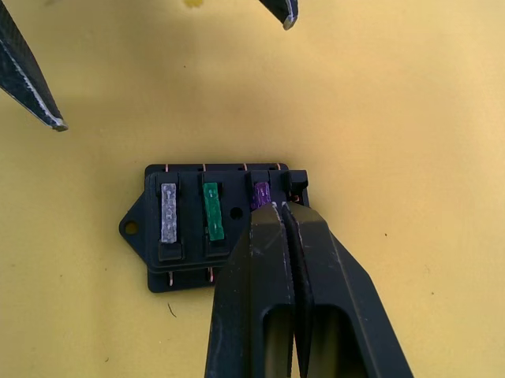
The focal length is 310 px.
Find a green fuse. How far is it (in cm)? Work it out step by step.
Pixel: (213, 208)
Edges: (209, 183), (217, 239)
Size in the image = sqrt((217 - 209)^2 + (239 - 183)^2) = 57 px
Actual size ≈ 2.2 cm
Distance = focal length * actual size / size in the image = 310 * 2.2 / 57 = 12.0 cm
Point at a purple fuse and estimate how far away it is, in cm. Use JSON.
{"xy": [262, 189], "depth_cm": 12.6}
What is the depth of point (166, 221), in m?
0.11
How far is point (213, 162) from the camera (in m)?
0.13
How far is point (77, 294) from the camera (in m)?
0.11
